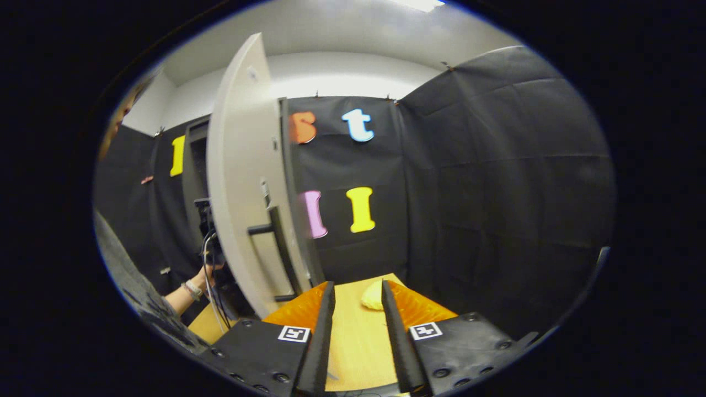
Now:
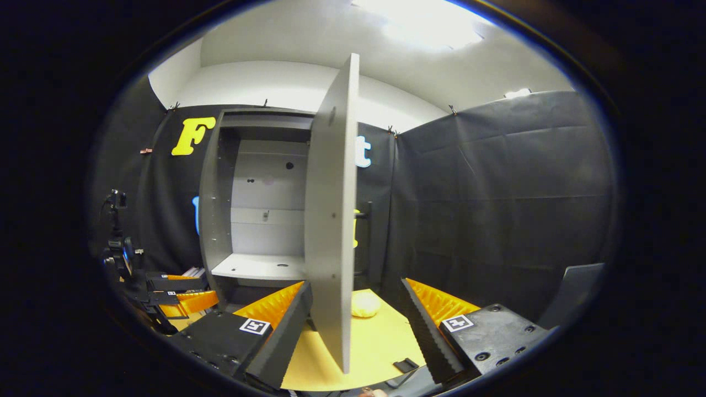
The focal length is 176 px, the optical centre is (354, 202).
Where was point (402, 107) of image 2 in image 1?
[394, 75]
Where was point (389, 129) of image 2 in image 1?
[387, 97]
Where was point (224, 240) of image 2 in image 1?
hidden
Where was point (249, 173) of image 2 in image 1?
hidden
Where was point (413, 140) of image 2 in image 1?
[415, 104]
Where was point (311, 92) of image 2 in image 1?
[291, 81]
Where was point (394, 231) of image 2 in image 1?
[413, 206]
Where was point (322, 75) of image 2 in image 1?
[301, 61]
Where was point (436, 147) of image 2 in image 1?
[440, 105]
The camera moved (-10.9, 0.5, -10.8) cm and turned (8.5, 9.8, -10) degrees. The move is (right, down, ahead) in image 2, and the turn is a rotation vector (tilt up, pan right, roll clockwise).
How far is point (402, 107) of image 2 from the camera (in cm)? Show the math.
Match in image 1: (394, 75)
Lens distortion: too large to triangulate
Depth: about 147.5 cm
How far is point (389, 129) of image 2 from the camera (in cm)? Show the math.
Match in image 1: (387, 97)
Lens distortion: too large to triangulate
Depth: about 129.9 cm
